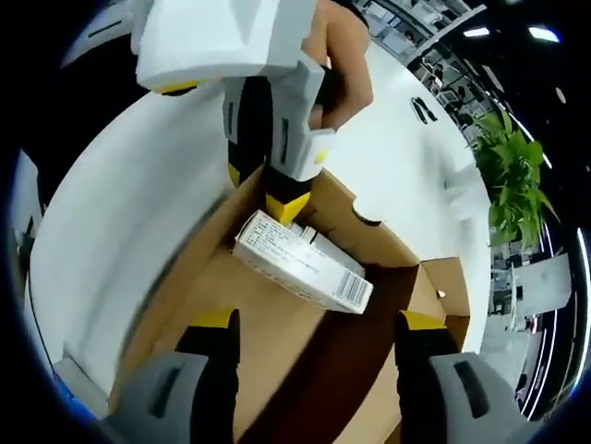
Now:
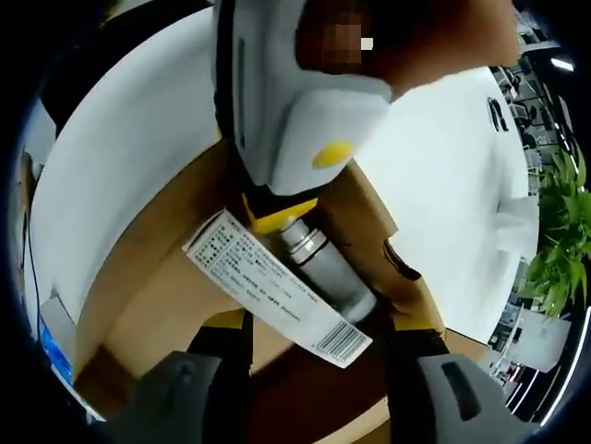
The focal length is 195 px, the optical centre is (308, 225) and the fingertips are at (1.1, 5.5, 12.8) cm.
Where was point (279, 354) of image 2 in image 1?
[311, 335]
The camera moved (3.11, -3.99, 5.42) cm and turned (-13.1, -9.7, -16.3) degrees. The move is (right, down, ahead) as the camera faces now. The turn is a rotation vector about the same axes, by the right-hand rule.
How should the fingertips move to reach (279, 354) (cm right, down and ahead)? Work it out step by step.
In image 1: (311, 335)
Lens distortion: too large to triangulate
Estimated depth ~ 15.4 cm
Right of the camera ~ -2.8 cm
Down from the camera ~ 12.2 cm
From the fingertips = (right, down, depth) - fingertips = (-2.8, 12.2, 15.4) - (1.1, 5.5, 12.8) = (-3.9, 6.7, 2.6) cm
If I closed now, would that point be between the fingertips? no
